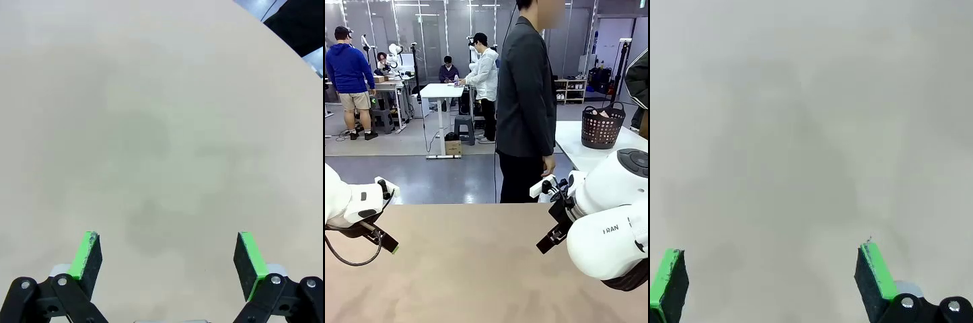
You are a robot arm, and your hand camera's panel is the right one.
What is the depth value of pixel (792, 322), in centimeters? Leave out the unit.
22.8
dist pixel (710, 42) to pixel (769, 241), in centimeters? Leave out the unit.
18.7
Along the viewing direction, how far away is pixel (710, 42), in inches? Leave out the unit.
10.3
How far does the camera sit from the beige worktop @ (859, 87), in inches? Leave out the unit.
10.1
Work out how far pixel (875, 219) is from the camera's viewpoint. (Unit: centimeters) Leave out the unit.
24.2
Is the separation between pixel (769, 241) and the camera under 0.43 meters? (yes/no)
yes
